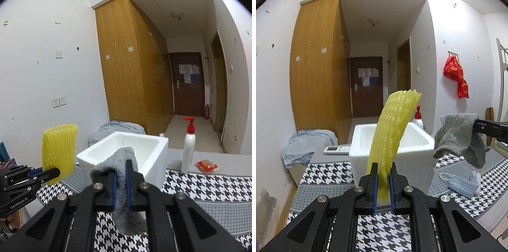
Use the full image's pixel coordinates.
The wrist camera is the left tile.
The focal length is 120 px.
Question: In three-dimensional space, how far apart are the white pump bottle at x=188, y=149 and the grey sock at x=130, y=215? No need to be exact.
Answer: 0.32 metres.

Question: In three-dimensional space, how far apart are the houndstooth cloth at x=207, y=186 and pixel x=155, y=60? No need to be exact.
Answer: 2.05 metres.

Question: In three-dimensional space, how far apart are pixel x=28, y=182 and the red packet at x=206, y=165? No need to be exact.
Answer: 0.51 metres.

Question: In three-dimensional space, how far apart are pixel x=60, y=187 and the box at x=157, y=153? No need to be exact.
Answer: 0.38 metres.

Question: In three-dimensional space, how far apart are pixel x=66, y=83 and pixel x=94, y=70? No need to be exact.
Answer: 0.49 metres.

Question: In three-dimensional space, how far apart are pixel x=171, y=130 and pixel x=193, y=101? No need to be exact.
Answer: 1.53 metres.

